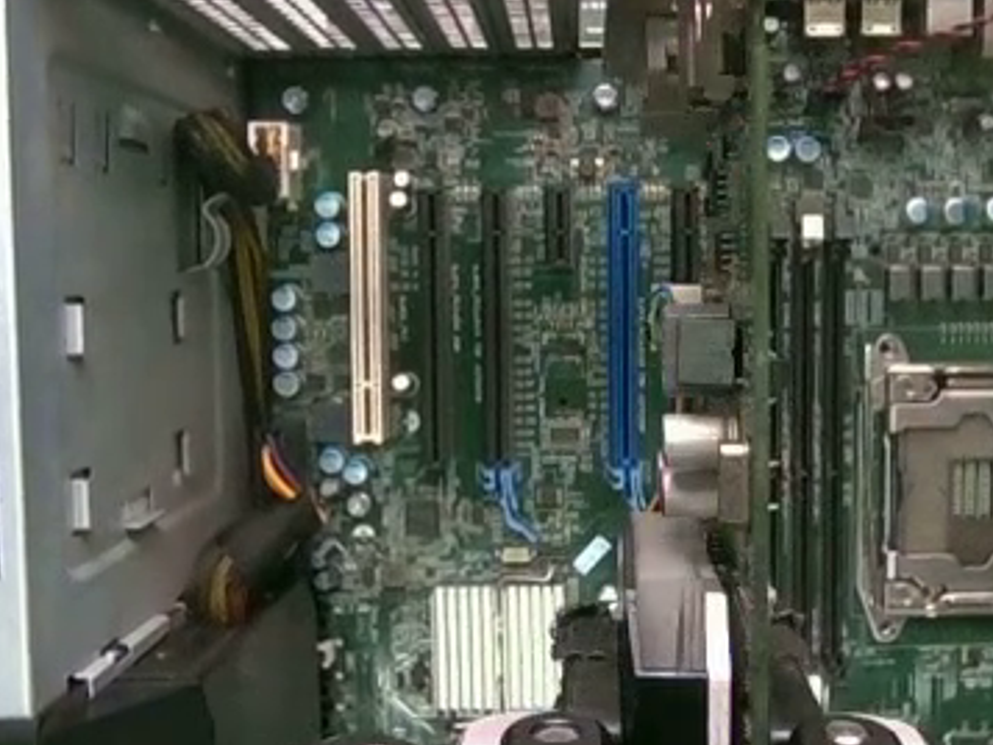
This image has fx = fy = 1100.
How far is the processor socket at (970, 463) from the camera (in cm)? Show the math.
Physical size ≈ 8.3 cm
Edge pixels: (970, 365), (970, 615)
Size in the image = 615 - 365 = 250 px
Depth = focal length * physical size / size in the image = 1100 * 8.3 / 250 = 36.5 cm
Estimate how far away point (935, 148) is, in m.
0.358
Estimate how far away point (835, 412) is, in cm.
35.9
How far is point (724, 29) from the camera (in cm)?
12.7
